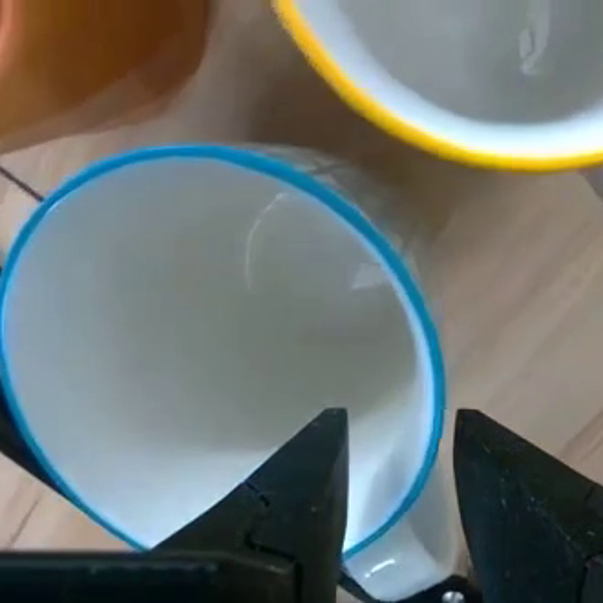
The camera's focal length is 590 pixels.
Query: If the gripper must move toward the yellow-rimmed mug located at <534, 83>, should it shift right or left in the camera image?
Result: Right.
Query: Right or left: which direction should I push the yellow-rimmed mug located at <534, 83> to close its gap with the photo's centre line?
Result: Left.
